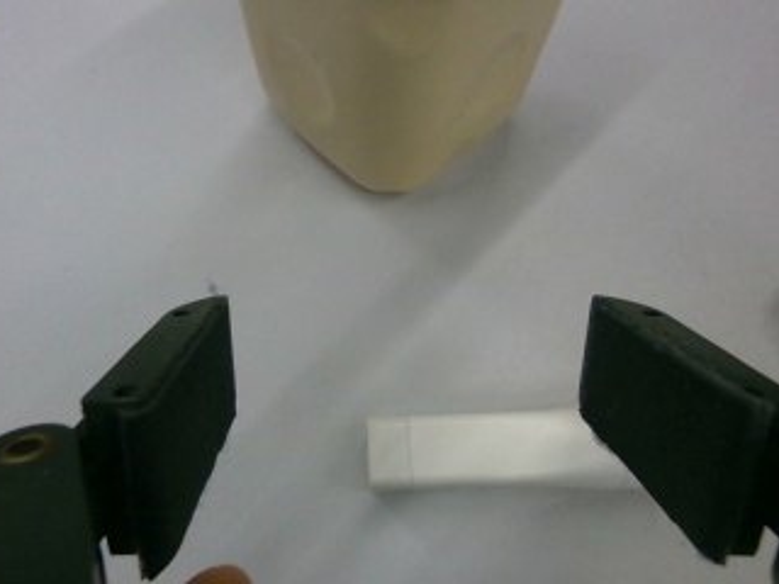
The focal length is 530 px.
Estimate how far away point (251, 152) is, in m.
0.212
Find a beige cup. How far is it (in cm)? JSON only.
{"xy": [400, 83], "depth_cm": 14.3}
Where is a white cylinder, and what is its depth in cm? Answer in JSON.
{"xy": [495, 451], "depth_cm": 14.6}
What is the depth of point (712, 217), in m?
0.199
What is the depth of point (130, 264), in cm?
19.2
